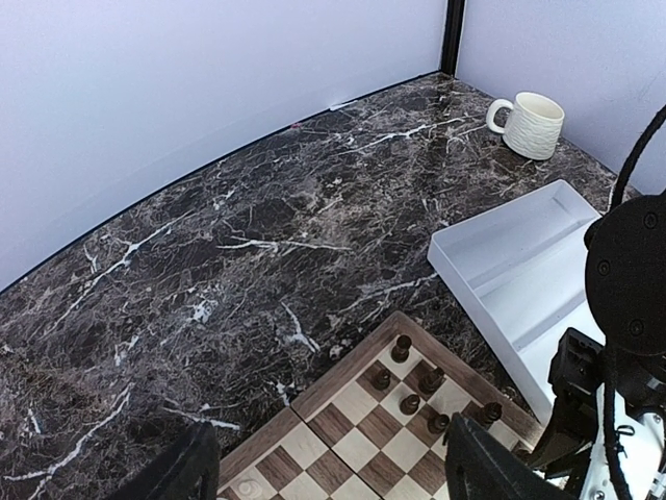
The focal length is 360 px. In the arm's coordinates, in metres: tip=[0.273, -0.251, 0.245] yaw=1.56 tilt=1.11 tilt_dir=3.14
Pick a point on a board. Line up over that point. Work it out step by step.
Board: at (343, 443)
Going straight down, the gripper lands at: (337, 479)
Offset right in the picture ≈ 0.006 m
Offset up in the picture ≈ 0.032 m
Picture right, in the arm's axes = (cos(yaw), sin(yaw)) = (cos(1.56), sin(1.56)) = (0.011, 1.000)
Picture up, in the arm's axes = (-sin(yaw), cos(yaw)) = (-1.000, 0.011)
Move = offset right × picture right + offset up × picture up = 0.006 × (0.011, 1.000) + 0.032 × (-1.000, 0.011) = (-0.032, 0.006) m
Goal = tip + move = (0.273, -0.251) + (-0.032, 0.006) = (0.241, -0.245) m
Distance to move = √((-0.032)² + 0.006²) = 0.033 m
Lined up to begin with (within 0.02 m)? 0.033 ≥ 0.02, so no
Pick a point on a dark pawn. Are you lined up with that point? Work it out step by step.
Dark pawn: at (401, 349)
Going straight down, the gripper lands at: (337, 479)
Offset right in the picture ≈ 0.060 m
Offset up in the picture ≈ 0.112 m
Picture right, in the arm's axes = (cos(yaw), sin(yaw)) = (cos(1.56), sin(1.56)) = (0.011, 1.000)
Picture up, in the arm's axes = (-sin(yaw), cos(yaw)) = (-1.000, 0.011)
Move = offset right × picture right + offset up × picture up = 0.060 × (0.011, 1.000) + 0.112 × (-1.000, 0.011) = (-0.111, 0.061) m
Goal = tip + move = (0.273, -0.251) + (-0.111, 0.061) = (0.162, -0.190) m
Distance to move = √((-0.111)² + 0.061²) = 0.127 m
Lined up (within 0.02 m)? 0.127 ≥ 0.02, so no
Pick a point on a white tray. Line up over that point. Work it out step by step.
White tray: at (510, 260)
Going straight down, the gripper lands at: (337, 479)
Offset right in the picture ≈ 0.222 m
Offset up in the picture ≈ 0.228 m
Picture right, in the arm's axes = (cos(yaw), sin(yaw)) = (cos(1.56), sin(1.56)) = (0.011, 1.000)
Picture up, in the arm's axes = (-sin(yaw), cos(yaw)) = (-1.000, 0.011)
Move = offset right × picture right + offset up × picture up = 0.222 × (0.011, 1.000) + 0.228 × (-1.000, 0.011) = (-0.226, 0.225) m
Goal = tip + move = (0.273, -0.251) + (-0.226, 0.225) = (0.047, -0.026) m
Distance to move = √((-0.226)² + 0.225²) = 0.319 m
Lined up to begin with (within 0.02 m)? 0.319 ≥ 0.02, so no
